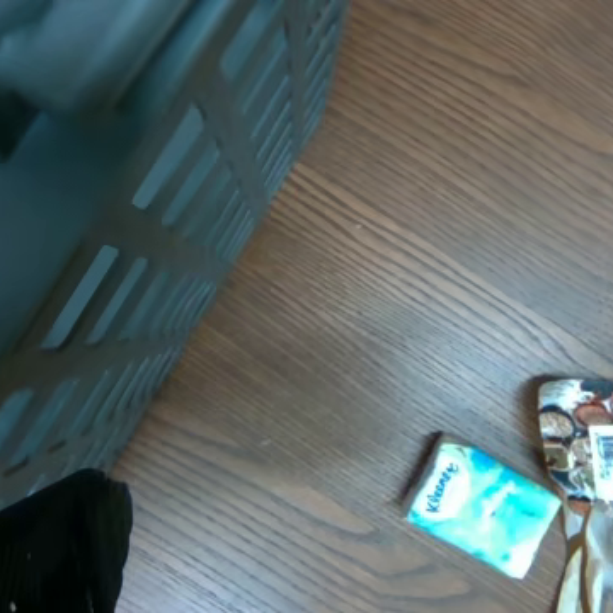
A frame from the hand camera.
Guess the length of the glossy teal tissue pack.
around 7.7 cm
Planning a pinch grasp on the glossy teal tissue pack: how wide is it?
around 5.1 cm
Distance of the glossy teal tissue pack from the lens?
around 30.5 cm
